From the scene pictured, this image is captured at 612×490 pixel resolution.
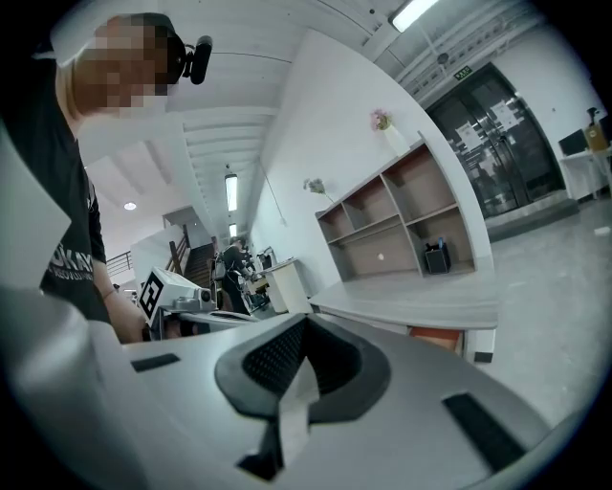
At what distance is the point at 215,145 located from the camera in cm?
108.2

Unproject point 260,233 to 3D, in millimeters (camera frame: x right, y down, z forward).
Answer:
(-815, -182, 2450)

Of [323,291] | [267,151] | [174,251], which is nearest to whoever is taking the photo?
[323,291]

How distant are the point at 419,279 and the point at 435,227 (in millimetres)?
182

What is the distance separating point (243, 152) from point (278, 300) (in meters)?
1.62

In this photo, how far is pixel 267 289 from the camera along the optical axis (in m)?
1.50

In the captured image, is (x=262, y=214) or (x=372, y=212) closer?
(x=372, y=212)

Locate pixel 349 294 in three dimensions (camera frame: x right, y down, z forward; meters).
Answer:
(0.170, 0.205, 0.550)

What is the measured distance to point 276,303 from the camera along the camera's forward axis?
1.46 meters

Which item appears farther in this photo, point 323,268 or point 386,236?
point 323,268

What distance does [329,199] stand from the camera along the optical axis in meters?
0.80

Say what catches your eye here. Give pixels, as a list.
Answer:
- drawer (440, 337)

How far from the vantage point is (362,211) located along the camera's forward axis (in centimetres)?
61.7

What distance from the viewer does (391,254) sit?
55.6 cm

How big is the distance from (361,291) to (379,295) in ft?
0.31

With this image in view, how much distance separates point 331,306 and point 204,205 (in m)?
2.09

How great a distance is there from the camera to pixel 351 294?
1.776 feet

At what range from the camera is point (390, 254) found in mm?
560
